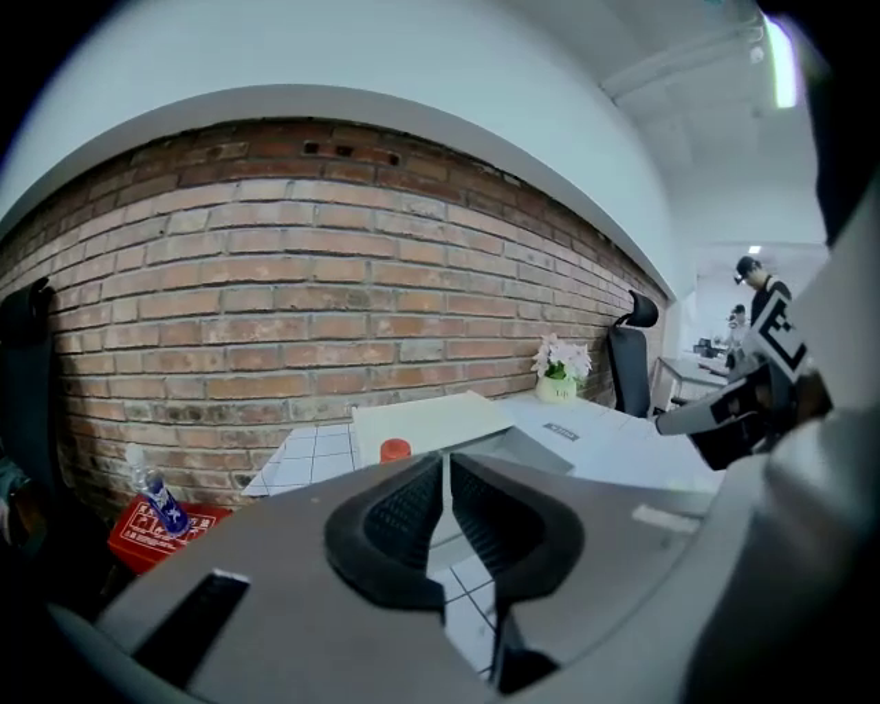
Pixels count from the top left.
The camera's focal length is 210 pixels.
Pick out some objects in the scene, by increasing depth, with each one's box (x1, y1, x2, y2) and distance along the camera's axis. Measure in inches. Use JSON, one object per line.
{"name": "orange bottle cap", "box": [381, 439, 411, 462], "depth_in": 7.3}
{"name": "white flower pot", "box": [535, 377, 576, 404], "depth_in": 22.0}
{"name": "black office chair", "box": [608, 290, 659, 418], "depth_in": 32.5}

